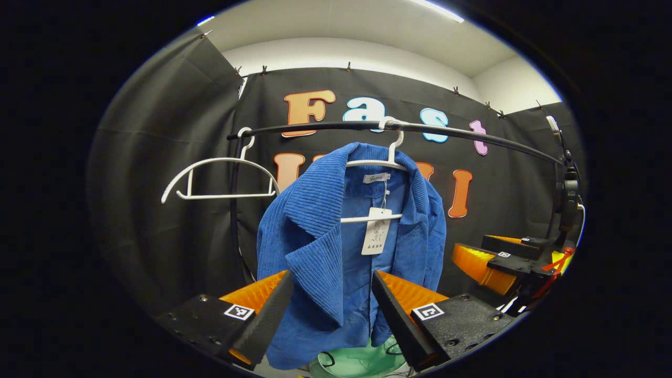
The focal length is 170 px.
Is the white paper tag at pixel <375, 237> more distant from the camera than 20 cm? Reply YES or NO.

YES.

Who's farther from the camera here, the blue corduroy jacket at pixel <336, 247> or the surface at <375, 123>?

surface at <375, 123>

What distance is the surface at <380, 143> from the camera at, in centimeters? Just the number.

78.0

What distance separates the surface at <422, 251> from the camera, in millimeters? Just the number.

271

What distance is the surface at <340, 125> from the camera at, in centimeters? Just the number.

29.3

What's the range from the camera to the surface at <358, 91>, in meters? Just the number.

0.789

